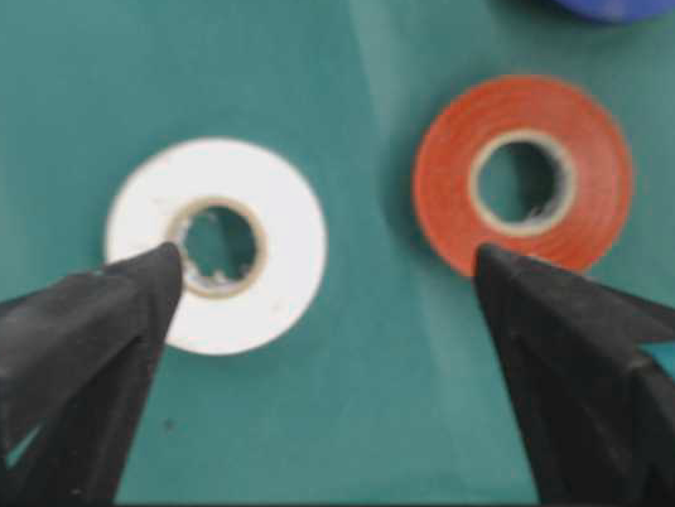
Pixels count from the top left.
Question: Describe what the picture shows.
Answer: A gripper's two dark fingers reach in over a green surface with a white roll of tape on the left, a red one on the right, and part of a round blue object at the top right edge.

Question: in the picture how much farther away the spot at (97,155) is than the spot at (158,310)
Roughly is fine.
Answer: 15 cm

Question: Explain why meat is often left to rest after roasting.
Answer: Resting helps the meat hold on to its juices when it is cut.

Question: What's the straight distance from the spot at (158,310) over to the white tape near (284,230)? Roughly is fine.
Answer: 14 cm

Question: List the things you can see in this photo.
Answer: There is a white roll of tape, a red roll of tape, part of a round blue object, and two dark gripper fingers on a green surface.

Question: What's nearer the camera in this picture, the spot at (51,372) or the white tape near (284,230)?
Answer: the spot at (51,372)

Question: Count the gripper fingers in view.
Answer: There are two gripper fingers in view.

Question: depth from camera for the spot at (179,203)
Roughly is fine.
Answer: 28 cm

